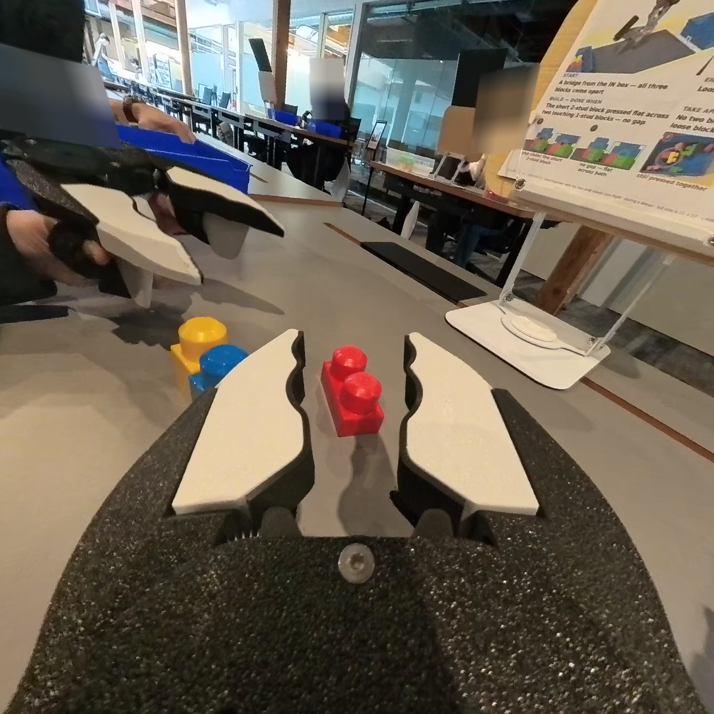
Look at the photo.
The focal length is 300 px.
In this image, the depth of the dark strip at (421, 270) is roughly 0.550m.
Along the camera's viewing axis, the red block at (353, 390) is 0.200m out.
The real-world distance between the red block at (353, 390) and point (266, 190) is approximately 0.751m.
The range from the camera to point (641, 312) is 2.926m.
From the lens, point (39, 307) is about 0.252m away.
Along the camera's viewing axis, point (266, 190) is 0.761m out.
Relative to the camera, point (627, 432) sits at a depth of 0.290m.
